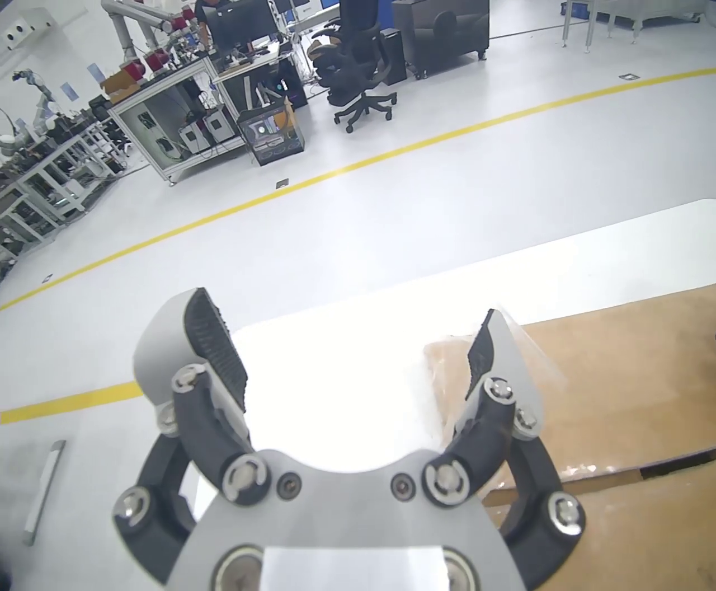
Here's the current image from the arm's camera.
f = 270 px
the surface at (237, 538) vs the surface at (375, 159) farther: the surface at (375, 159)
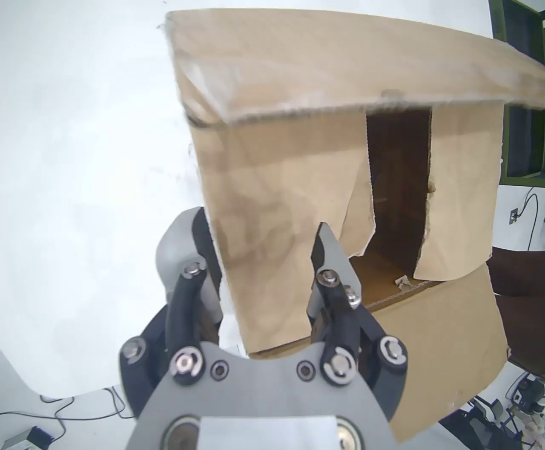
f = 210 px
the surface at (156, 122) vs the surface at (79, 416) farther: the surface at (79, 416)
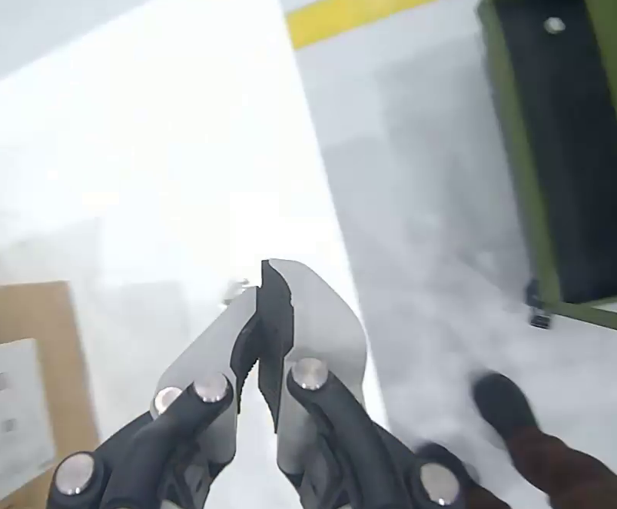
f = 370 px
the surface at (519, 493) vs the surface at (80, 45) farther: the surface at (519, 493)
